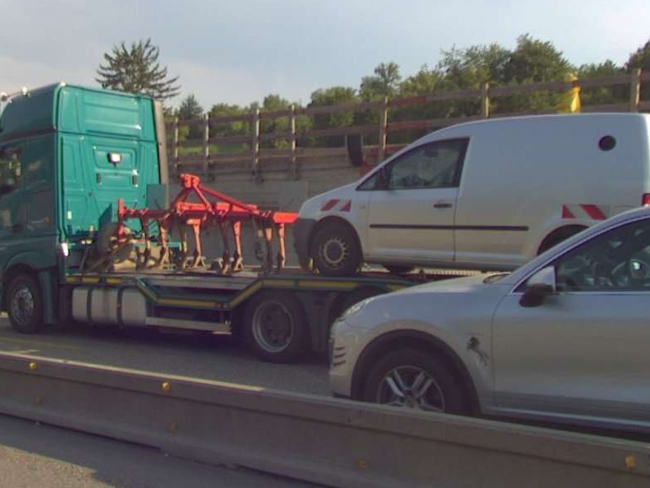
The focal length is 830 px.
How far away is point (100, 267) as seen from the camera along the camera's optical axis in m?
12.0

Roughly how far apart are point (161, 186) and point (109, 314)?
2302 millimetres

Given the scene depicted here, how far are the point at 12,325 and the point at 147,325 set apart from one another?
2851mm

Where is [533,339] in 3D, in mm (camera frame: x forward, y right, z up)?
(5210, 1216, -547)

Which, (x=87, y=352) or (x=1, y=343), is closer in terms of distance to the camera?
(x=87, y=352)

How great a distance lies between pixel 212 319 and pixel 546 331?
20.5 ft

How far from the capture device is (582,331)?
509 cm

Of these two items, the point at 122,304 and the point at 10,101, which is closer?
the point at 122,304

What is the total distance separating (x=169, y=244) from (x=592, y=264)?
9025 millimetres

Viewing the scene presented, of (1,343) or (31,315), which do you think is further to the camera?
(31,315)

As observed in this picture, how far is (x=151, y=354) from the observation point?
34.1ft

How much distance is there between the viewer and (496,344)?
5.48 meters

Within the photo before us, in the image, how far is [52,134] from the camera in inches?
472

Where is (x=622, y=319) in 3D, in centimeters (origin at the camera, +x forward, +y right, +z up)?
(494, 163, -41)

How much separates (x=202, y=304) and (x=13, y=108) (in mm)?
4977

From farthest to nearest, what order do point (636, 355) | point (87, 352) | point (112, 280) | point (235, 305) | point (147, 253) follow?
point (147, 253) > point (112, 280) > point (87, 352) > point (235, 305) > point (636, 355)

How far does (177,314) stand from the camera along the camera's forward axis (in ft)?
35.0

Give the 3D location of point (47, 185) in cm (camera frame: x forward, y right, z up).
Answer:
(1201, -416, 84)

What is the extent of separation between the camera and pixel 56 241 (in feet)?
39.2

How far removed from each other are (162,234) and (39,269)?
197cm

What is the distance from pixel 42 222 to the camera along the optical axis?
12108 millimetres

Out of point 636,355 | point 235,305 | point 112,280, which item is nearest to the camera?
point 636,355

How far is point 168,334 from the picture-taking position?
1076 centimetres
